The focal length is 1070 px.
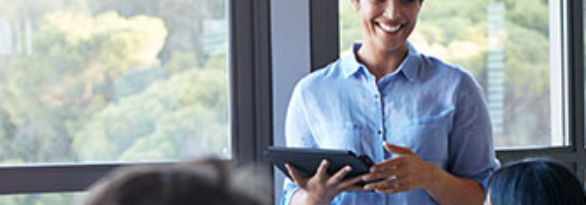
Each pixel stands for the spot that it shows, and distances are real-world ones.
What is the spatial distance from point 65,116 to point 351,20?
0.97 metres

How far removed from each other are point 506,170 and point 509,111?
1.74 m

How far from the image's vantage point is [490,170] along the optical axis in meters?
2.65

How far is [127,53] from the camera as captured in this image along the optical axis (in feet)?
10.8

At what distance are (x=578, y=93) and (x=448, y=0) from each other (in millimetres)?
630

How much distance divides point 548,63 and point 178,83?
1420mm

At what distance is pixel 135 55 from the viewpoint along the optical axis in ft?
10.9

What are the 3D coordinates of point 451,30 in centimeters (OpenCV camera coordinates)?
(56, -25, 374)

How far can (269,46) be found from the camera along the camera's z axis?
11.1ft

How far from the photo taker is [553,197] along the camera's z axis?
79.9 inches

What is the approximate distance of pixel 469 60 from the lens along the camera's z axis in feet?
12.4

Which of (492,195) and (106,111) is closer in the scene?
(492,195)

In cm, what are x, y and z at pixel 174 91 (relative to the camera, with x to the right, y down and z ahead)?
(-37, -3, 336)

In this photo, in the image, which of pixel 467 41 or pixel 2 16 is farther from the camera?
pixel 467 41

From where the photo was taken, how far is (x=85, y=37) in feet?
10.7

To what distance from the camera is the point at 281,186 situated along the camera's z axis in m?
3.37

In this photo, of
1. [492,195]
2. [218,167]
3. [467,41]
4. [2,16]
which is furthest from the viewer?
[467,41]

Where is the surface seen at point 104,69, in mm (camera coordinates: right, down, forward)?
(-575, -101, 3277)

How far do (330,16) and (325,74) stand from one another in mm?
664

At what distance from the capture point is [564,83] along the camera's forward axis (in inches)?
154

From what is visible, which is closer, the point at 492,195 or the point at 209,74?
the point at 492,195

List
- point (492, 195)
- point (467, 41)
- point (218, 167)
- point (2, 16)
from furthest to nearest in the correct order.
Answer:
point (467, 41) → point (2, 16) → point (492, 195) → point (218, 167)

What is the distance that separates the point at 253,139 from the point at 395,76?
0.83 metres
